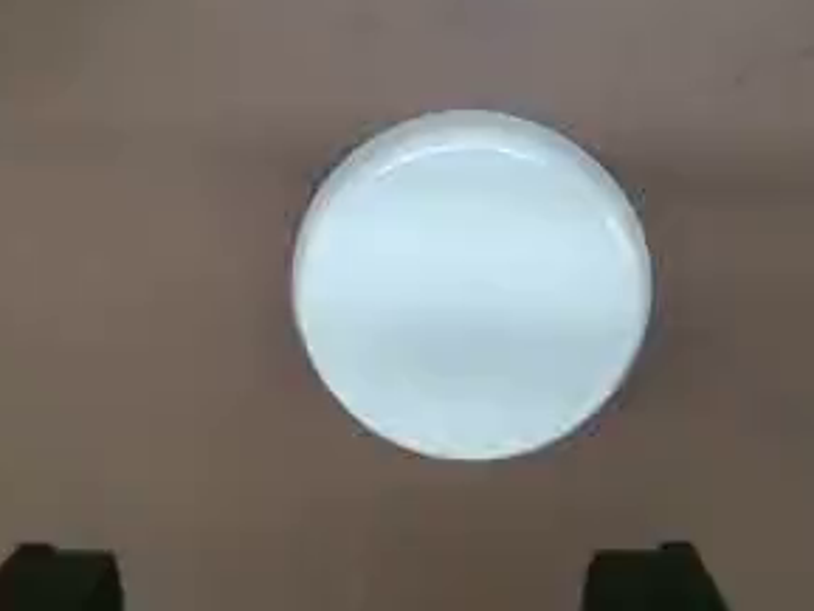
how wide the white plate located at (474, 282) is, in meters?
0.176 meters.
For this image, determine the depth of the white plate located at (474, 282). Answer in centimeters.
52.8 centimeters.
